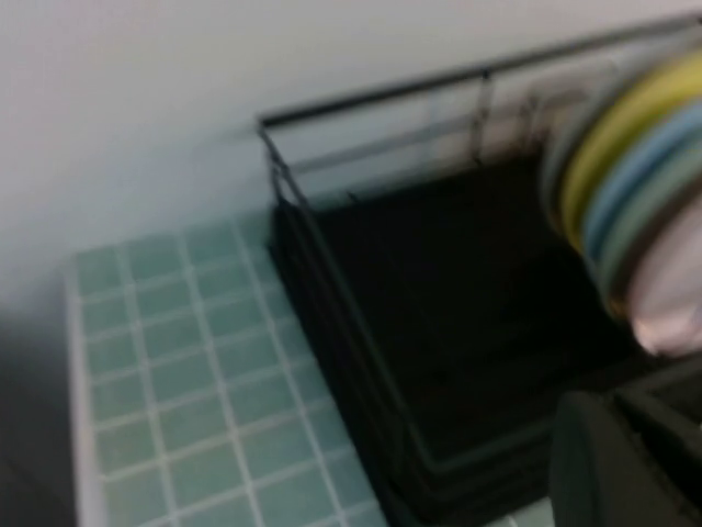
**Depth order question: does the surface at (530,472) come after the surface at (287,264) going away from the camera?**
no

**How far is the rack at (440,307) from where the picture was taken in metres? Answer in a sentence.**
The range from the camera to the rack at (440,307) is 0.53 meters.

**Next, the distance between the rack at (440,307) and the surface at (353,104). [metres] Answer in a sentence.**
Measured in 3D, the distance from the rack at (440,307) to the surface at (353,104) is 0.18 meters.

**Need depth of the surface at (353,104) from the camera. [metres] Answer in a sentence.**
The picture puts the surface at (353,104) at a depth of 0.55 meters.

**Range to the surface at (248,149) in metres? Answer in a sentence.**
The scene depth at the surface at (248,149) is 0.56 meters.

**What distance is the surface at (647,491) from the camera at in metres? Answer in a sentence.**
The z-distance from the camera to the surface at (647,491) is 0.08 meters.

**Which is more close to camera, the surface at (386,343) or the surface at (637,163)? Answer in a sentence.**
Comparing the surface at (386,343) and the surface at (637,163), the smaller distance from the camera belongs to the surface at (637,163).

